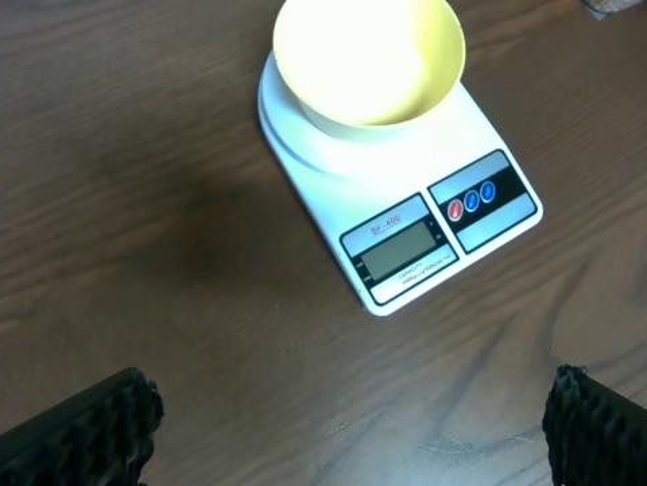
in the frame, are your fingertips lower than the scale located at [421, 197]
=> yes
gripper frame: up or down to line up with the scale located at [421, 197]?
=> down
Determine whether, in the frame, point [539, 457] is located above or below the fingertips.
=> below
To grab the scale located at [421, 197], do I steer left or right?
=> right
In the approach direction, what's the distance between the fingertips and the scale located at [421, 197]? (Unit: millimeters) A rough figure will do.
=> 222mm
